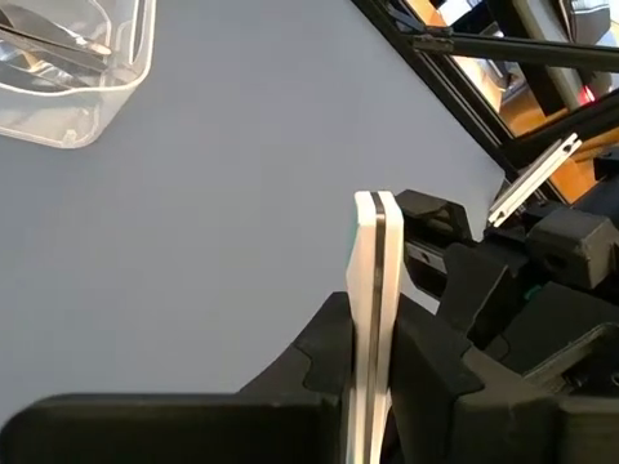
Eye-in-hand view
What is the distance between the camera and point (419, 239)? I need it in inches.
Roughly 7.3 in.
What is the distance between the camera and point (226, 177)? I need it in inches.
Roughly 12.5 in.
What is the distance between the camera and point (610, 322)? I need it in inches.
Roughly 3.9 in.
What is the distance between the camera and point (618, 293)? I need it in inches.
Roughly 4.5 in.
